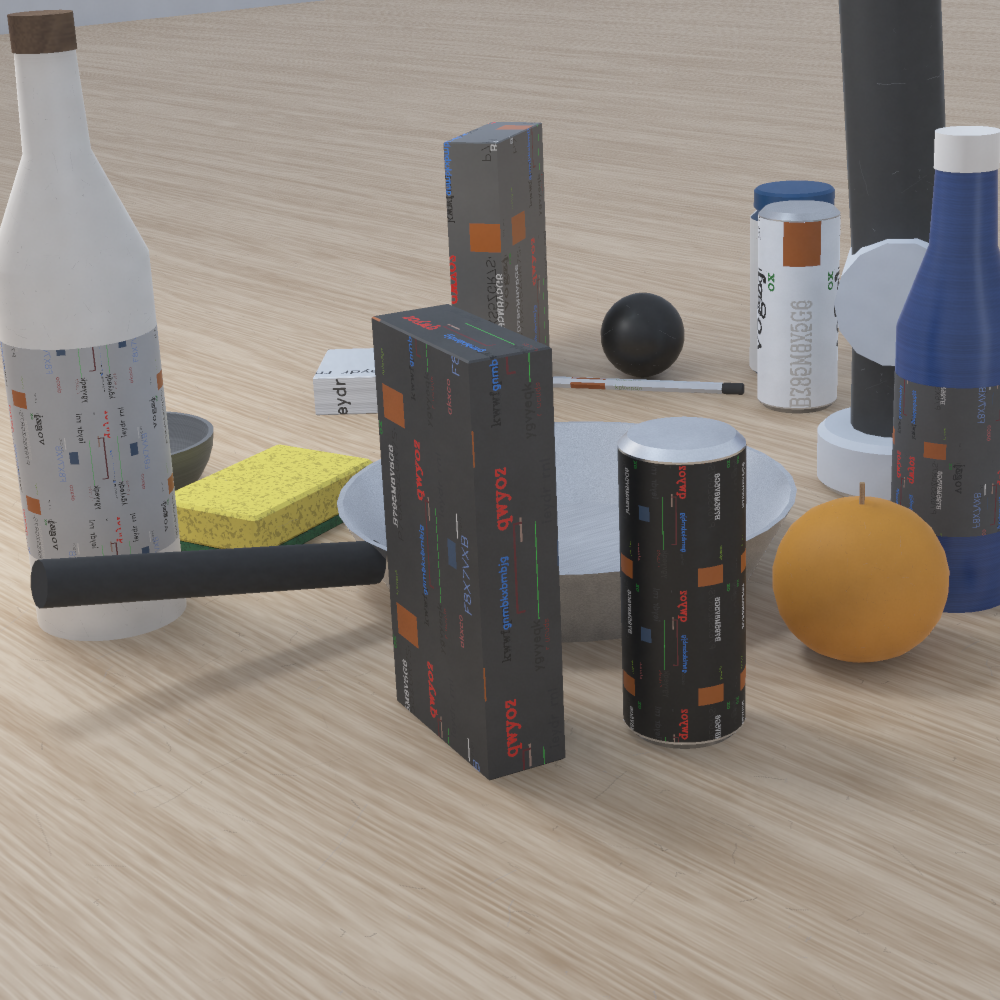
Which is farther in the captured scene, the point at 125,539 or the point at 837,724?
the point at 125,539

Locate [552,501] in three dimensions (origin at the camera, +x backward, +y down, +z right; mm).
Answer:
(-745, 1, 21)

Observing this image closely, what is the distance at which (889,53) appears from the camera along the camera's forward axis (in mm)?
994

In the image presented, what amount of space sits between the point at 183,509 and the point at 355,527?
12.2 centimetres

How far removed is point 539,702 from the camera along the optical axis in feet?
2.53

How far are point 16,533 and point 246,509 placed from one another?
0.16 metres

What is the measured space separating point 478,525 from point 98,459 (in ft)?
0.81

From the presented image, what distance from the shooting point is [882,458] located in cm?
105.1

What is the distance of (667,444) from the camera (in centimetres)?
75.2

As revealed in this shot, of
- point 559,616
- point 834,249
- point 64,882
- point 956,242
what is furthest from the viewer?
point 834,249

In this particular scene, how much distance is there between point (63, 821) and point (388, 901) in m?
0.15

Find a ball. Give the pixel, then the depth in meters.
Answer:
(642,334), 1.296 meters

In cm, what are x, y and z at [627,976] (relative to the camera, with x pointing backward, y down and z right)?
(-63.4, 16.3, 4.4)

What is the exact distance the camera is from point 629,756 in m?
0.79

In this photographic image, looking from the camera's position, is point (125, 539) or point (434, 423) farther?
point (125, 539)

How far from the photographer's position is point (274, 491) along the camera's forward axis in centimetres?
104.0

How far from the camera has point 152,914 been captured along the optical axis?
2.244 feet

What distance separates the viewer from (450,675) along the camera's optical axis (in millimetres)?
784
